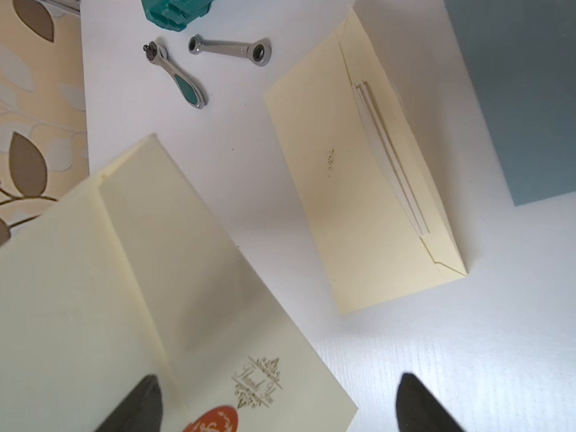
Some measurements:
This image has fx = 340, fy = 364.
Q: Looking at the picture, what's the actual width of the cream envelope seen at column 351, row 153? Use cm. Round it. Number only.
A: 11
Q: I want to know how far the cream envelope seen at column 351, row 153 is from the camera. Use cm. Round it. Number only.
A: 29
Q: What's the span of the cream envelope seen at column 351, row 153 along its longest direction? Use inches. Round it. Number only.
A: 9
